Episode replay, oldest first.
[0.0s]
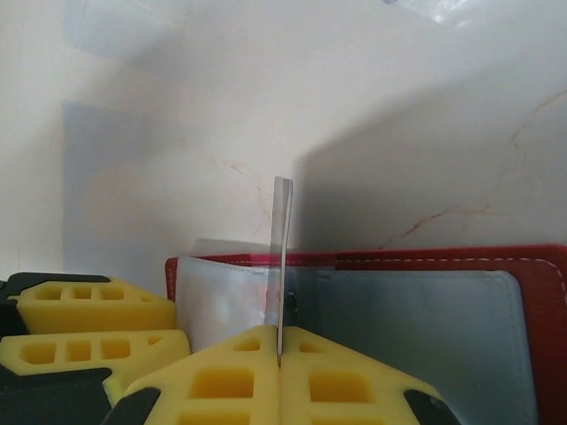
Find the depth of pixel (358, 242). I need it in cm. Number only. 11.6
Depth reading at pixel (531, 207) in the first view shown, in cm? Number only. 8.5
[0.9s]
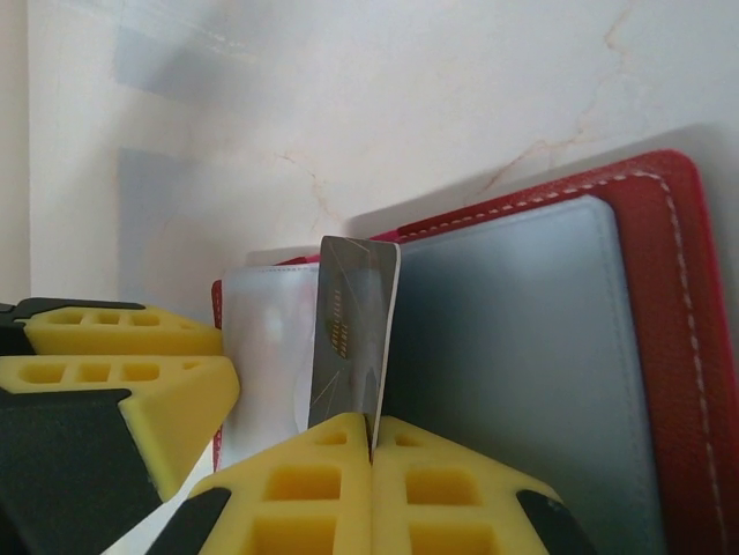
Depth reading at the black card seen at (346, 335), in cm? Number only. 10.1
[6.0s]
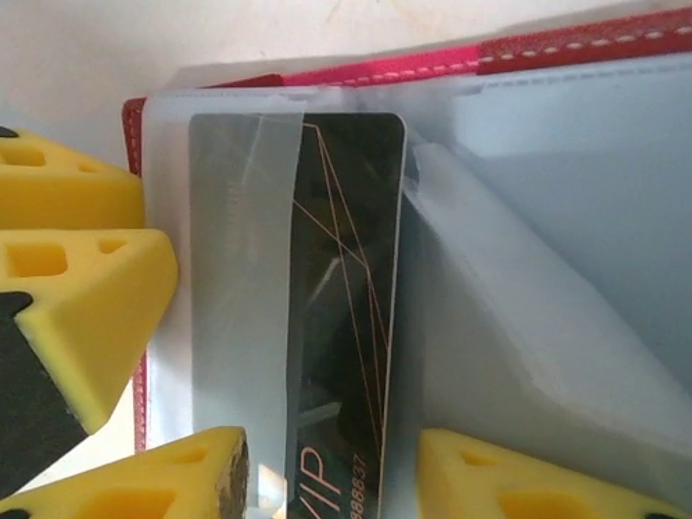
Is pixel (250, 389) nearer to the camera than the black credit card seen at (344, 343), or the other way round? black credit card seen at (344, 343)
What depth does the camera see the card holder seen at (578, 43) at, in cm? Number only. 7.3
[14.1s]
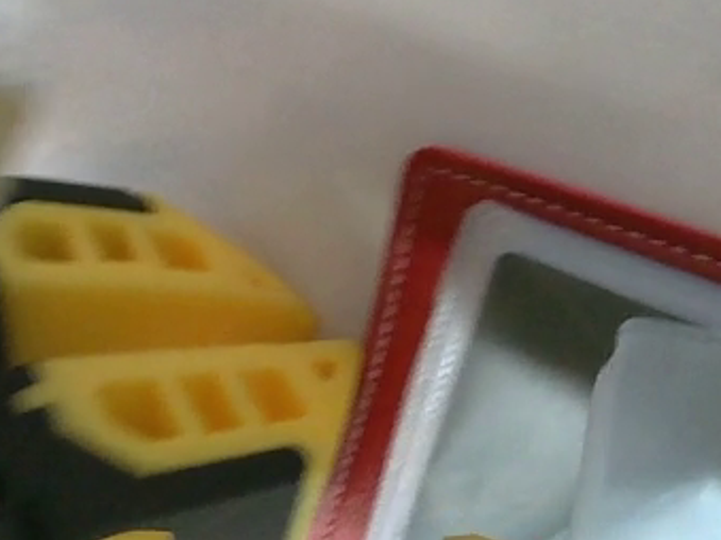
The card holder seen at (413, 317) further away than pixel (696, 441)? Yes
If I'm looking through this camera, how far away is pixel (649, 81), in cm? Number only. 11.7
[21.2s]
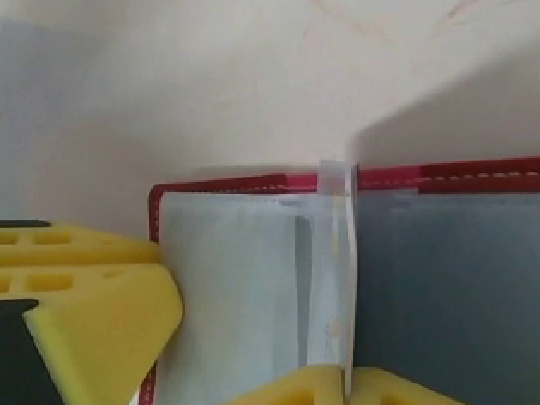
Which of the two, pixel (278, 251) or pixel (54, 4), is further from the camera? pixel (54, 4)
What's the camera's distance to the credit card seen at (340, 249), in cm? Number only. 13.3
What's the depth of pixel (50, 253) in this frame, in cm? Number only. 17.4
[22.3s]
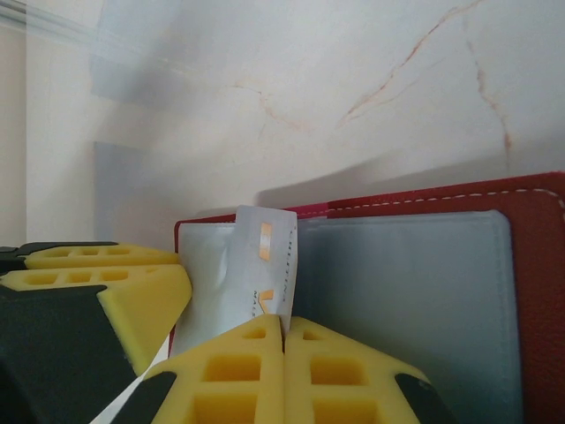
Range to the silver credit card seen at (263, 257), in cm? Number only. 10.6
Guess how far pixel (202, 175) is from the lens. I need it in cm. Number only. 16.5
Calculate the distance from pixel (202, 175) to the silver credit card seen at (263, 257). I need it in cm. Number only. 7.5
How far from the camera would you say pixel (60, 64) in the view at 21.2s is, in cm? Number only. 26.3
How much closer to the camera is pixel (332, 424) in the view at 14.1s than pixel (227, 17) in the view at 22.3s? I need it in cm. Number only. 2.3
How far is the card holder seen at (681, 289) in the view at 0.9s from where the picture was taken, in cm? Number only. 6.7
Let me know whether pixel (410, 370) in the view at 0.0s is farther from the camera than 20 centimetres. No
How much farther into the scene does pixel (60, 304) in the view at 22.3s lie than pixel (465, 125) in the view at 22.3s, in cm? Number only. 2.7
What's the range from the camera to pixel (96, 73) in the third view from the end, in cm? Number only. 17.2
